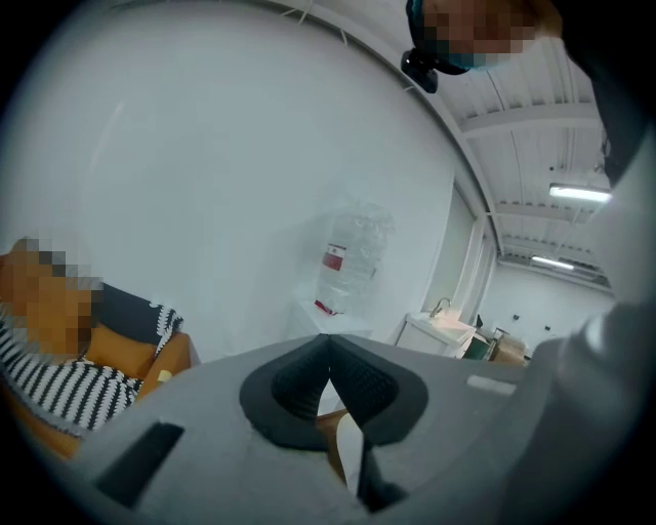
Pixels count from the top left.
Check the photo: how much farther is point 412,304 than point 246,259? (in cm) Just the number.
Answer: 67.3
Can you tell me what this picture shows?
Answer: A fisheye view from a gripper shows a white room with a large clear water bottle by the wall, an orange sofa with a black and white patterned cover, and a person leaning in from above.
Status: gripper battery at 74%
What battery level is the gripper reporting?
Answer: The gripper battery is at 74%.
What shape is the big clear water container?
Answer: Roughly cylindrical
what is distance between the white wall located at 204,185 and point 277,137
(in cm) Just the number.
Answer: 39.7
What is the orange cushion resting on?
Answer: The orange cushion is resting on the sofa.
